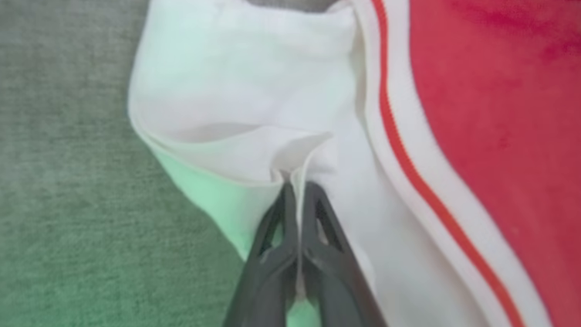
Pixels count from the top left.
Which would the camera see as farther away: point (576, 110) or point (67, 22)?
point (576, 110)
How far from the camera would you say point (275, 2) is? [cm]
9.6 centimetres
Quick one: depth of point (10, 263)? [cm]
8.2 centimetres
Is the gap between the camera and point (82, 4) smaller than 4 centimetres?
no
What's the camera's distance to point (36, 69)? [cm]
8.0 centimetres
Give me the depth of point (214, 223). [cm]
9.5 centimetres
